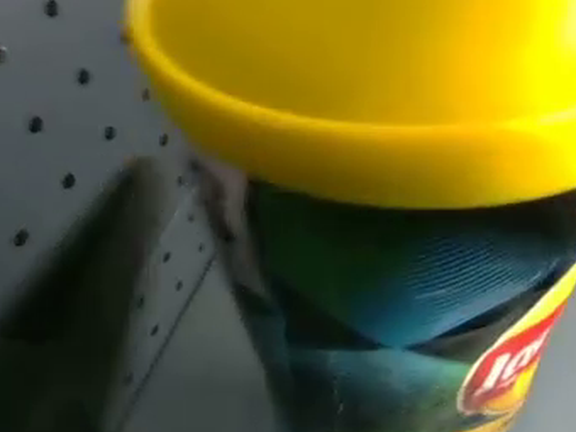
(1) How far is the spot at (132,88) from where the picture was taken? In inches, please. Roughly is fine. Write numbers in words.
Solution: eight inches
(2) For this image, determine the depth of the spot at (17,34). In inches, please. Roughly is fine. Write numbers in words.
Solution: six inches
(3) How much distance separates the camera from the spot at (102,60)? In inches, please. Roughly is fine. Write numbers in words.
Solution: seven inches
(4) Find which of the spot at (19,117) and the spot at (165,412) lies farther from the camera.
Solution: the spot at (165,412)
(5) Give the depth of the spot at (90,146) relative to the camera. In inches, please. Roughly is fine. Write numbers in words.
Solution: eight inches
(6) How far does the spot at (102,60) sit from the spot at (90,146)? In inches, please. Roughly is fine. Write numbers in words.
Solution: one inch
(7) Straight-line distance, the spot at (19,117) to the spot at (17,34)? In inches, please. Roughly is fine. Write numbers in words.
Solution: one inch
